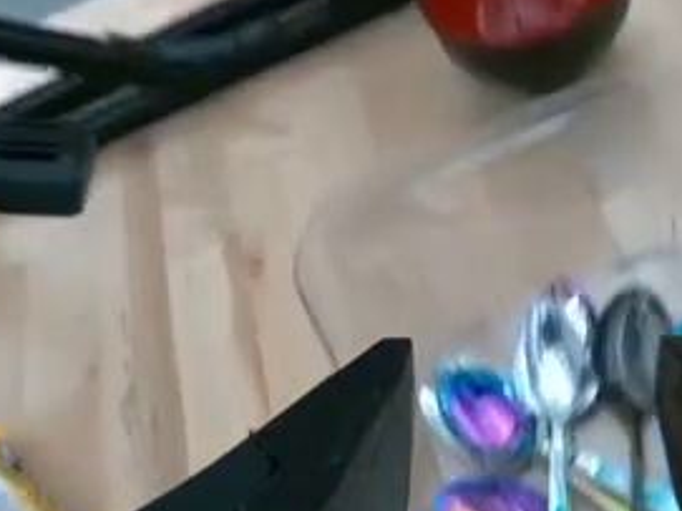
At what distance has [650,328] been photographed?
33.0 cm

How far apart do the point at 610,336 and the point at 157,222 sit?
0.29m

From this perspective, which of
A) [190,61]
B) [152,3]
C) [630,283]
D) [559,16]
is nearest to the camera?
[630,283]

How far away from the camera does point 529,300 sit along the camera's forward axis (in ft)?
1.26

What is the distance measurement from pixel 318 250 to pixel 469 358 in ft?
0.38

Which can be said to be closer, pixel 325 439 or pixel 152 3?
pixel 325 439

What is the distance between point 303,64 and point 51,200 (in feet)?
0.91

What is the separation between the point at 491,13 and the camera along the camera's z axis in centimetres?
44.5

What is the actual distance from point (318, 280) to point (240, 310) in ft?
0.15

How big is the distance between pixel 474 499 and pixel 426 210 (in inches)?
6.71

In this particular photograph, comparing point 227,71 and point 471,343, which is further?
point 227,71

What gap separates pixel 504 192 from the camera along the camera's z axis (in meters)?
0.42

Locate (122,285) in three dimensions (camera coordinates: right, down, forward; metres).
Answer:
(-0.125, 0.017, 0.497)

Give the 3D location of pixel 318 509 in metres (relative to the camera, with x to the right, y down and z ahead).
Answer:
(-0.001, 0.019, 0.063)

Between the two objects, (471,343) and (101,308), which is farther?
(101,308)

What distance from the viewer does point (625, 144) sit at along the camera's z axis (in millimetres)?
409

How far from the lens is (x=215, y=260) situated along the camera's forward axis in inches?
18.86

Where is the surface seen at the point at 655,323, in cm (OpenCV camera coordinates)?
(13.4, 2.9, 33.2)

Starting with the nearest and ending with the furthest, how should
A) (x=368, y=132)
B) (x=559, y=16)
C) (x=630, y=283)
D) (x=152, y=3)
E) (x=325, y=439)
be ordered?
(x=325, y=439), (x=630, y=283), (x=559, y=16), (x=368, y=132), (x=152, y=3)

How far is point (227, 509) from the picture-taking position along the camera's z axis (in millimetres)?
64

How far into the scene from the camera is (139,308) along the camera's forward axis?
48.1cm

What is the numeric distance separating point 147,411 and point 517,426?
20.1 centimetres

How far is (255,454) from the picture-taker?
7.3cm
